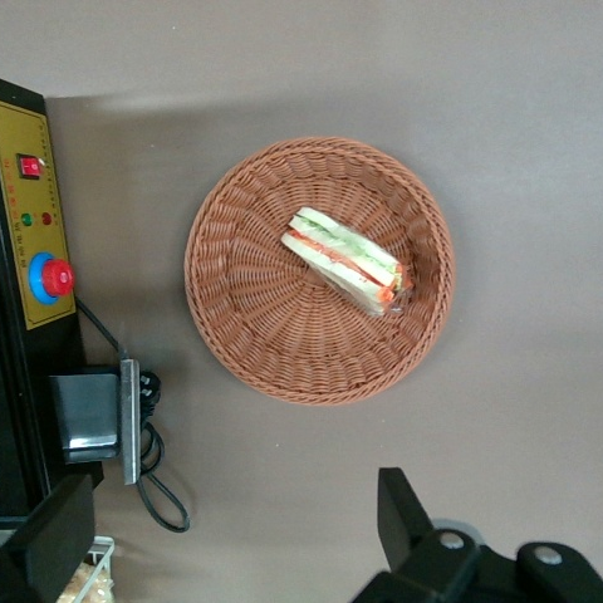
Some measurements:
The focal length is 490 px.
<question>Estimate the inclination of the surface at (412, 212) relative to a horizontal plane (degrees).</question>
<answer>63</answer>
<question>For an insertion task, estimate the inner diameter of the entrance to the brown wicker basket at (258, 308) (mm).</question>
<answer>272</answer>
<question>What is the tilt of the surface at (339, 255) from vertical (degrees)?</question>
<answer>48</answer>
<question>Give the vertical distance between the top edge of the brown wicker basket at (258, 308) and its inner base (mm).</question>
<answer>46</answer>
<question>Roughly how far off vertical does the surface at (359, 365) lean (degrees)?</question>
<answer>39</answer>
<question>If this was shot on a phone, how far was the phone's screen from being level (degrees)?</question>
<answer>12</answer>
